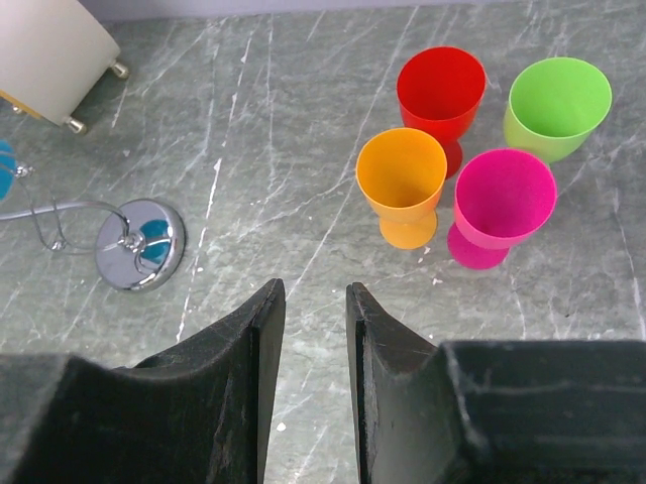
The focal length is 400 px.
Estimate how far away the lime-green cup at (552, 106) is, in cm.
37.4
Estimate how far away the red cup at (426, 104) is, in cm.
40.0
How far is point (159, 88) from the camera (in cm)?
68.4
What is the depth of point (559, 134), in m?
0.43
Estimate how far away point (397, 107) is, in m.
0.57
